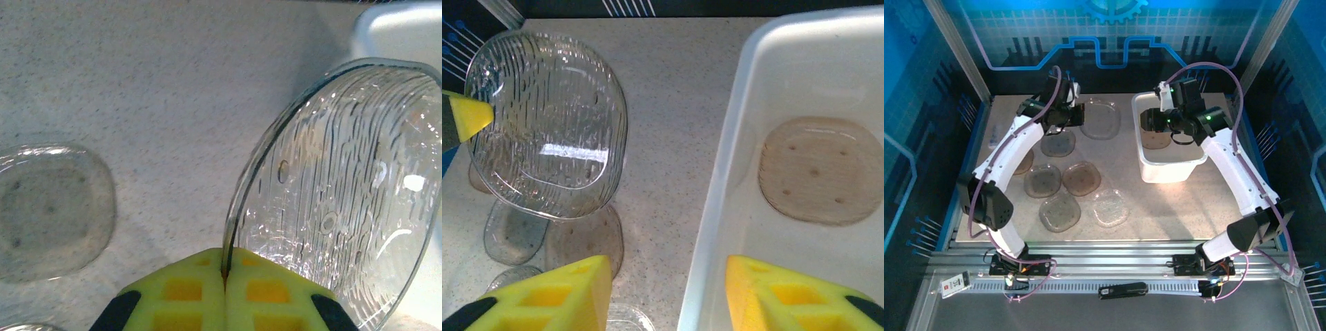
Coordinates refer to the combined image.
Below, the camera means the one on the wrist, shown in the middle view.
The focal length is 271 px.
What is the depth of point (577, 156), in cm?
23.1
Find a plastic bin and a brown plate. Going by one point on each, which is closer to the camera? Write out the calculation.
Plastic bin: at (718, 207), depth ≈ 21.8 cm
Brown plate: at (820, 171), depth ≈ 35.6 cm
Comparison: 21.8 < 35.6
Closer to the camera: plastic bin
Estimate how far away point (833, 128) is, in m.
0.356
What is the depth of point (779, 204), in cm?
35.7
